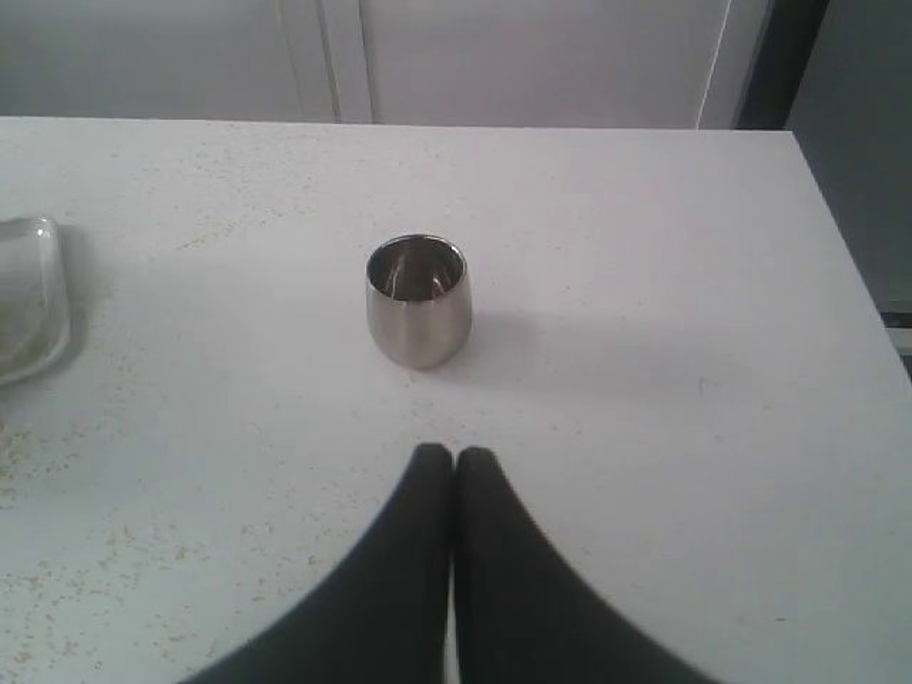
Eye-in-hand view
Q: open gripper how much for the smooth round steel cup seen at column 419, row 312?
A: 70 millimetres
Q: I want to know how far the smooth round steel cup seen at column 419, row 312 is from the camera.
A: 450 millimetres
